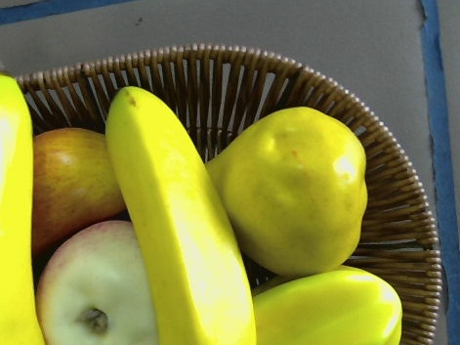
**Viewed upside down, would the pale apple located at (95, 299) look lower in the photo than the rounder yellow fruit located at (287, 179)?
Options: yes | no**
no

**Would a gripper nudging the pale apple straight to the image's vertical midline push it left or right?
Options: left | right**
right

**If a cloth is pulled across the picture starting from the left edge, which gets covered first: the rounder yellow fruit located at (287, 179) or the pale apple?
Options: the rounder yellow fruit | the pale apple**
the pale apple

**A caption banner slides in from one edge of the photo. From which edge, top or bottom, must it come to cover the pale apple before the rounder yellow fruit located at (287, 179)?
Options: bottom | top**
bottom

